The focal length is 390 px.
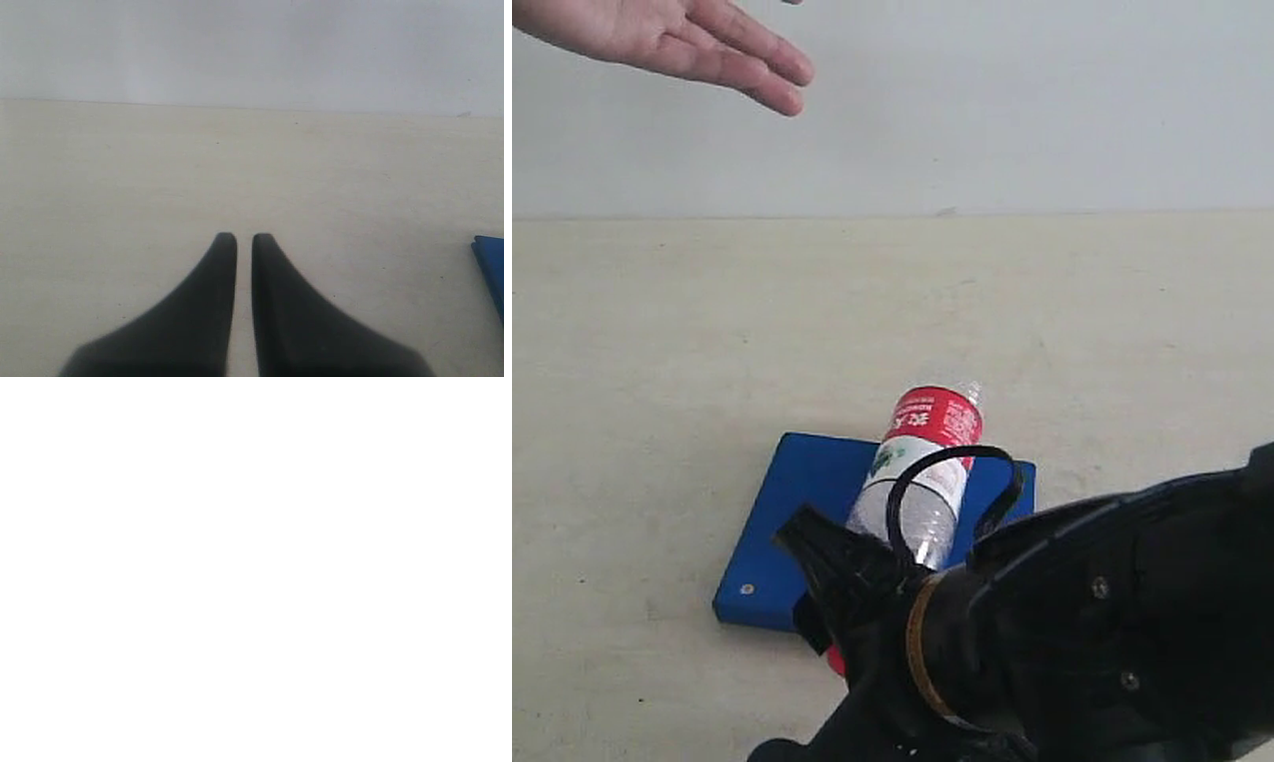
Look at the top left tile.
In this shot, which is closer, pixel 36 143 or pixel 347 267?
pixel 347 267

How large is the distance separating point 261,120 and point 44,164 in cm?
31.2

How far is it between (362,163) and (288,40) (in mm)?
214

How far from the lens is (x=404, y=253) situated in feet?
1.241

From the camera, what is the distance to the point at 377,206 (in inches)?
17.24

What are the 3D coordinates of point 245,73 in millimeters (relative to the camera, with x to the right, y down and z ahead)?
(-8, -154, 612)

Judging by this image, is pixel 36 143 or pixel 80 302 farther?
pixel 36 143

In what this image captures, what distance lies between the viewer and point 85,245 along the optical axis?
375 mm

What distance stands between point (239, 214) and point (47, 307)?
19.3 cm

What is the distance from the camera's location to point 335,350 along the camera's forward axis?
0.057 m

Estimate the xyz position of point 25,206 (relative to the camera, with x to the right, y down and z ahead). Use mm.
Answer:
(-242, 39, 422)

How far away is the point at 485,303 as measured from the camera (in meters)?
0.331

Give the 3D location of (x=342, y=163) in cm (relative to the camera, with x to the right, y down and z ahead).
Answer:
(12.2, -1.1, 51.7)

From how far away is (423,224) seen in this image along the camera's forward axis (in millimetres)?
416

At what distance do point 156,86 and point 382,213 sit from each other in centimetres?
40.2

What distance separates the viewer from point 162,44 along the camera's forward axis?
586 millimetres

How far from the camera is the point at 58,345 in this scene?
0.288 m

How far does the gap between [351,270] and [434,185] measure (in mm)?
196

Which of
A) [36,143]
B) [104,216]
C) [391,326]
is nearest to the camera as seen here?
[391,326]

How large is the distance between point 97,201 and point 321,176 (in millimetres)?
266

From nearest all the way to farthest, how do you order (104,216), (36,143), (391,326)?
1. (391,326)
2. (104,216)
3. (36,143)

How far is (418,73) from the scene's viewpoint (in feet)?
1.966

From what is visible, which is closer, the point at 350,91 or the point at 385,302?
the point at 385,302
